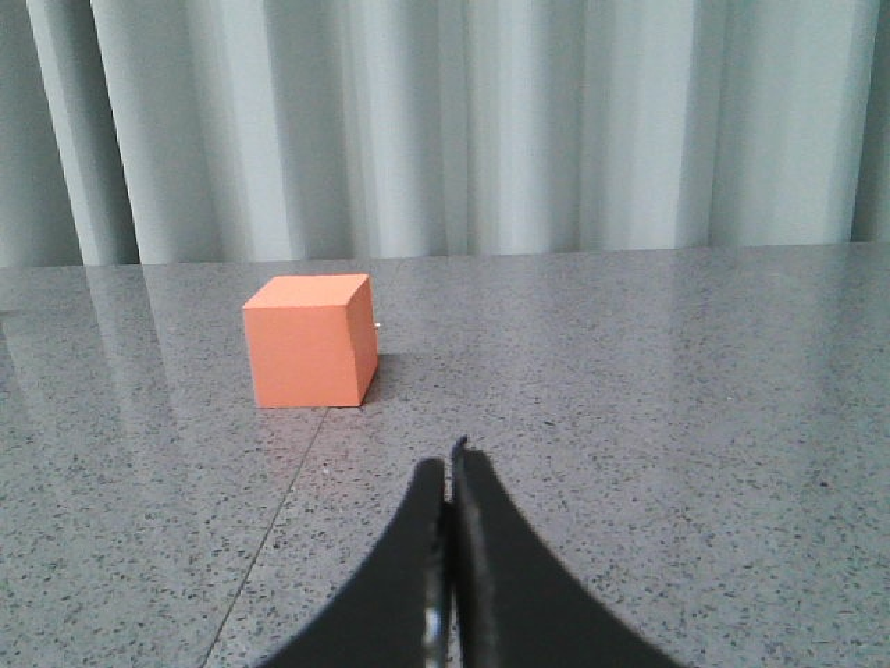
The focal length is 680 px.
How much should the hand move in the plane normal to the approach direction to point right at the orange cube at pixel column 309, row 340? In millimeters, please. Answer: left by 78, down by 75
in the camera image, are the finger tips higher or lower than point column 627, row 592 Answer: higher
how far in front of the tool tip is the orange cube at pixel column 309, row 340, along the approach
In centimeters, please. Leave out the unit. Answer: 25.5
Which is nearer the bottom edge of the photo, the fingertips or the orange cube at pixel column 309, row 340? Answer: the fingertips
